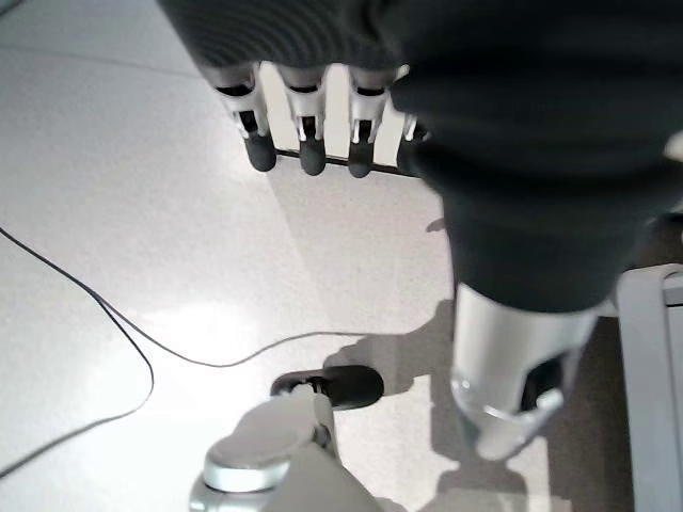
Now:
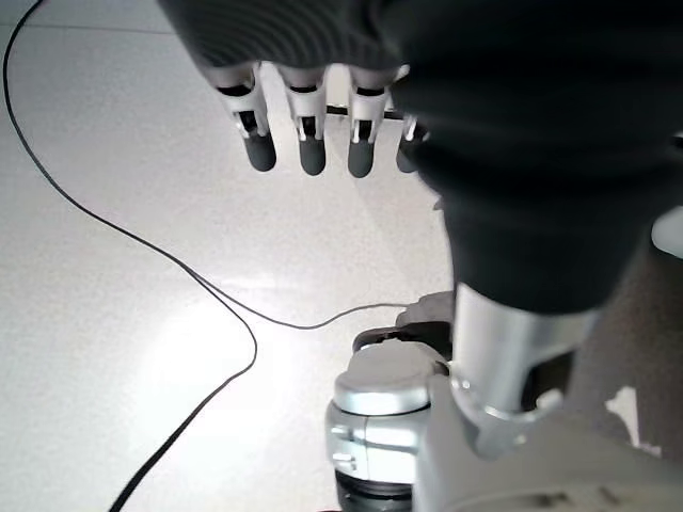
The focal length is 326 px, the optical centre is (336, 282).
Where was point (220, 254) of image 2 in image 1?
[140, 287]
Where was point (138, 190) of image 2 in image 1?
[63, 217]
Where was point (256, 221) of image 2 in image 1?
[183, 255]
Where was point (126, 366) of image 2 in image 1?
[24, 401]
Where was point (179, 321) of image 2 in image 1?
[87, 356]
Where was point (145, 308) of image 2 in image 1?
[53, 340]
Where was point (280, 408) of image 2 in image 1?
[183, 453]
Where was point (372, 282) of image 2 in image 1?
[295, 323]
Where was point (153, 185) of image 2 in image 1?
[80, 213]
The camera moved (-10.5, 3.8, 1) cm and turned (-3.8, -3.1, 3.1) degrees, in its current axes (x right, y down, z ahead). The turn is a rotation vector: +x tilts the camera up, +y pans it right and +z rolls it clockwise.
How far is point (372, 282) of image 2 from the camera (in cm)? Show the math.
Same point in image 1: (295, 323)
Lens distortion: small
Without the rotation = (295, 323) rotated by (3.8, 3.1, -3.1) degrees = (315, 303)
Parallax in x = 315 − 372 = -57 px
Pixels from centre = 315 − 336 = -21 px
Depth = (focal length × move right − pixels from centre × move ahead) ÷ parallax = (326 × (-10.5) − (-21) × 1) ÷ (-57) = (-3423 − (-21)) ÷ (-57) = -3402 ÷ (-57) = 59.7 cm
